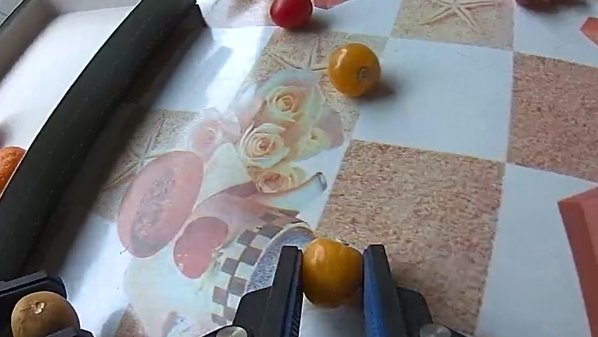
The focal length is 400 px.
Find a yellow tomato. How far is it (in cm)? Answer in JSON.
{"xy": [330, 271], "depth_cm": 11.2}
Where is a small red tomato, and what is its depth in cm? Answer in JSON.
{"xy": [290, 10], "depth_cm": 20.3}
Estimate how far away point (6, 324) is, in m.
0.106
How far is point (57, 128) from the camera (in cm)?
16.9
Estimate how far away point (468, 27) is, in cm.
19.3
